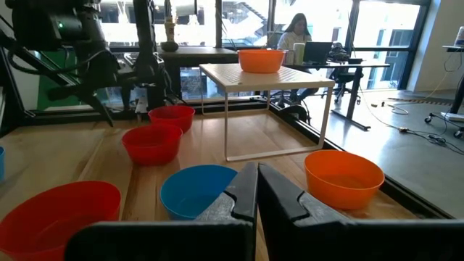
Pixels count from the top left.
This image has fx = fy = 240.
To line the gripper up with the orange bowl at (345, 178), it should move 17.7 cm to the right and 16.5 cm down.
The along-axis distance from the fingertips to the blue bowl at (193, 187) works out to 22.3 cm.
With respect to the gripper tips, the lateral displacement of the blue bowl at (193, 187) is 7.8 cm to the left.
The small red round plastic bowl at (147, 151) is located 37.4 cm from the end effector's fingertips.
